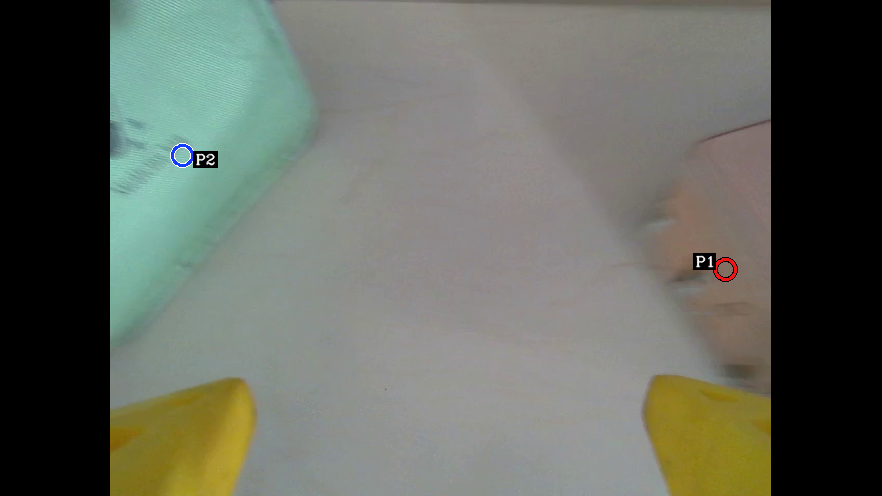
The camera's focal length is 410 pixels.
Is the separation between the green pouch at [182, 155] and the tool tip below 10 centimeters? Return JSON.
{"value": false}
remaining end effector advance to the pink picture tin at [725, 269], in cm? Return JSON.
{"value_cm": 12.3}
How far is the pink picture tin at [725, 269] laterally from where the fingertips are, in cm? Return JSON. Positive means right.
{"right_cm": 15.2}
